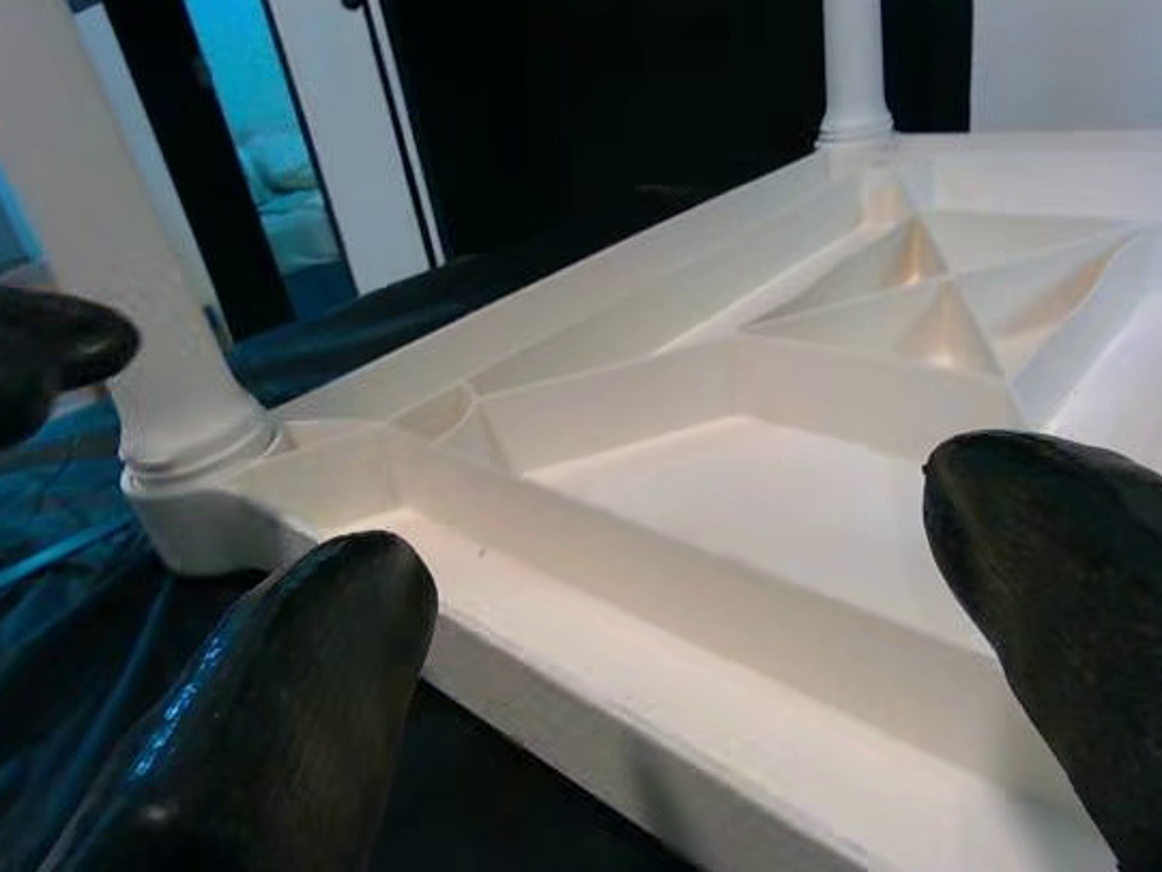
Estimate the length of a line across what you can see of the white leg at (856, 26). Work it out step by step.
True span: about 3.4 cm
Opposite edges: (825, 26), (881, 26)
Apparent span = 881 - 825 = 56 px
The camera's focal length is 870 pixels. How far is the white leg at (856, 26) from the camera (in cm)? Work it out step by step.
Distance = focal length * true span / apparent span = 870 * 3.4 / 56 = 52.8 cm
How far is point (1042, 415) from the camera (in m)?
0.27
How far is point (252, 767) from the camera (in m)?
0.06
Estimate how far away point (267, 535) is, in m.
0.27
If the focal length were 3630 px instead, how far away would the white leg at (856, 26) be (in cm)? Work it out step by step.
Distance = focal length * true span / apparent span = 3630 * 3.4 / 56 = 220.4 cm
